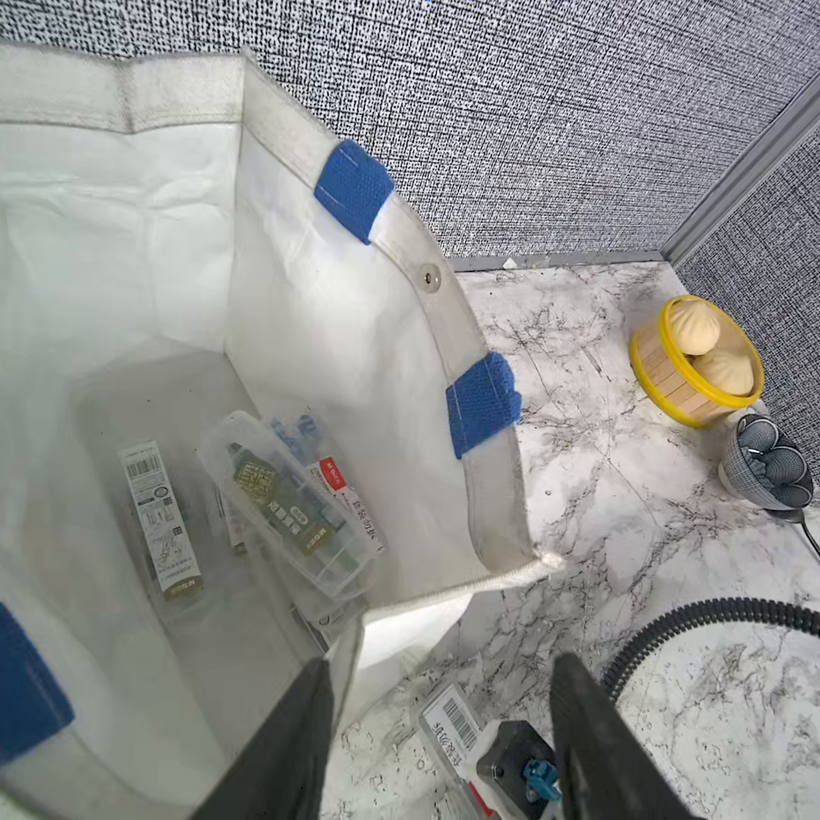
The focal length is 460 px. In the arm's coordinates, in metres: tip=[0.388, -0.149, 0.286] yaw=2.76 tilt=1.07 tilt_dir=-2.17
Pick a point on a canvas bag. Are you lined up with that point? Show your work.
Canvas bag: pixel (140, 234)
Spot straight below the gripper: (290, 708)
Error right in the picture ~ -0.134 m
Error up in the picture ~ 0.220 m
Picture right, in the arm's axes = (cos(yaw), sin(yaw)) = (cos(2.76), sin(2.76)) = (-0.928, 0.372)
Picture up, in the arm's axes = (-sin(yaw), cos(yaw)) = (-0.372, -0.928)
Move = error right * picture right + error up * picture up = -0.134 * (-0.928, 0.372) + 0.220 * (-0.372, -0.928) = (0.043, -0.254) m
Goal = tip + move = (0.388, -0.149) + (0.043, -0.254) = (0.431, -0.403) m
Length of the move = sqrt(0.043**2 + (-0.254)**2) = 0.258 m
Lined up (within 0.02 m)? 0.258 >= 0.02, so no
